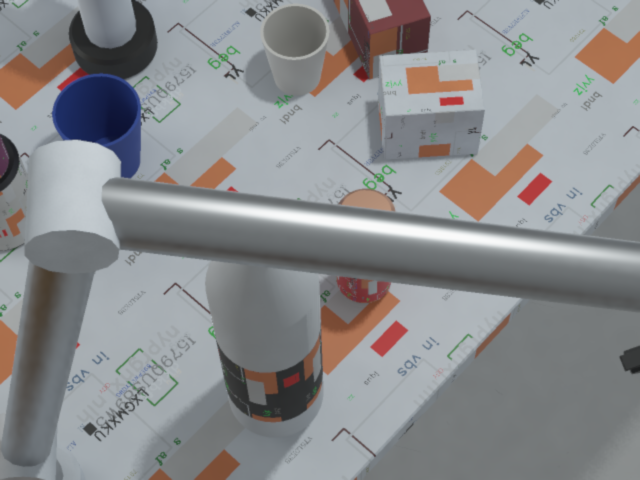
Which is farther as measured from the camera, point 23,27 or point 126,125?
point 23,27

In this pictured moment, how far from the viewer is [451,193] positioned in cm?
134.8

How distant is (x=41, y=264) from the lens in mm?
766

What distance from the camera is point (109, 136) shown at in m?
1.38

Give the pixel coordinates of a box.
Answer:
(430, 104)

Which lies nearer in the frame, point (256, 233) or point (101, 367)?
point (256, 233)

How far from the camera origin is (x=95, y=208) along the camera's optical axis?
2.442 ft

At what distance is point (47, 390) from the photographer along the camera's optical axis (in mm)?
956

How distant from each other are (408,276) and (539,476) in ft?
4.59

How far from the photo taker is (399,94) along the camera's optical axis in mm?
1306

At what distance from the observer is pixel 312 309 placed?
3.423ft

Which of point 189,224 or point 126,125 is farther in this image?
point 126,125

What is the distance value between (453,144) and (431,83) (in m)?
0.07

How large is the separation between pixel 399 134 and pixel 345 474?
1.104ft

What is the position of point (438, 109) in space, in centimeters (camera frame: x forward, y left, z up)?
(129.7, -11.3, 12.5)

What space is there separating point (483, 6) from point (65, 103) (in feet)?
1.51

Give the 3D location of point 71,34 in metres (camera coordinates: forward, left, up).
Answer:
(1.405, 0.257, 0.213)

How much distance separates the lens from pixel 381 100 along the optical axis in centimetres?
134.1
